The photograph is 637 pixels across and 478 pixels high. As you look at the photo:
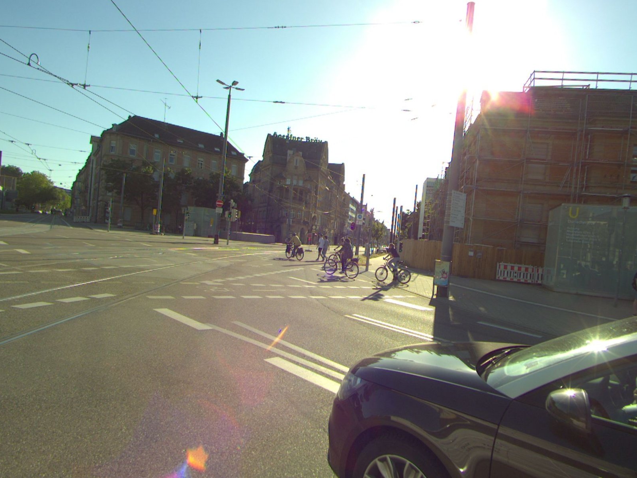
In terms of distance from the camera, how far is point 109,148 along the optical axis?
230 ft

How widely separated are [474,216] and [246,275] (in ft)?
60.5

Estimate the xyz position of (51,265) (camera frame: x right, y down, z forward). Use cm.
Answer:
(-748, 73, 1137)

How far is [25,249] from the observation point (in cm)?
1547

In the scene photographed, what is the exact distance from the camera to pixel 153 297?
7.95 meters

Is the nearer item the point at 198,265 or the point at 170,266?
the point at 170,266

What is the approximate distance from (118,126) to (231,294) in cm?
7248

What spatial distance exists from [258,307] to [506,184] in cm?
2436

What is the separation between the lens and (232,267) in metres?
16.3

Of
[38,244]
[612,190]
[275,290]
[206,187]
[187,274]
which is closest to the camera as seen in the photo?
[275,290]

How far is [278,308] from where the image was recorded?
8347mm

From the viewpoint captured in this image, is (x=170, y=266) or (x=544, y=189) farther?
(x=544, y=189)

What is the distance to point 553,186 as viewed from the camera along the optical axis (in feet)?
86.7

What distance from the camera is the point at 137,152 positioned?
7127 cm

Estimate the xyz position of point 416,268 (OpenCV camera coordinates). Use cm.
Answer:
(707, 204, 2806)

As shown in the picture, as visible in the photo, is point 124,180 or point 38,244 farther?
point 124,180

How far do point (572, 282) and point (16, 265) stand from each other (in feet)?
70.1

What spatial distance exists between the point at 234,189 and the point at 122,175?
18.0 meters

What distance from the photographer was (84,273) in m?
10.3

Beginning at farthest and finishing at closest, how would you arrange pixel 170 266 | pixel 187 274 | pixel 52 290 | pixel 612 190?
1. pixel 612 190
2. pixel 170 266
3. pixel 187 274
4. pixel 52 290

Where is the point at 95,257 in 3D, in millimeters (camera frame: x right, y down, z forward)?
(-8150, 656, 14797)

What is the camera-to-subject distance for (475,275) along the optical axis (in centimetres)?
2389

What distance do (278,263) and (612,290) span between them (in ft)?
53.5
